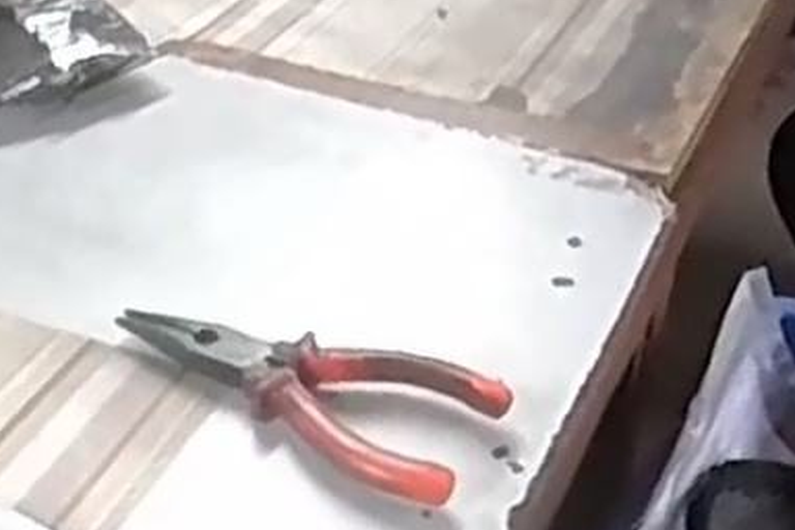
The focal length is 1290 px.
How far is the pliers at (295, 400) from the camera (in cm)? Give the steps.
Edges: (117, 318), (512, 402)
Actual span across the view ≈ 14.6 cm
Span in the image = √((512 - 117)² + (402 - 318)²) = 404 px
Depth = focal length × actual span / span in the image = 1290 × 14.6 / 404 = 46.6 cm
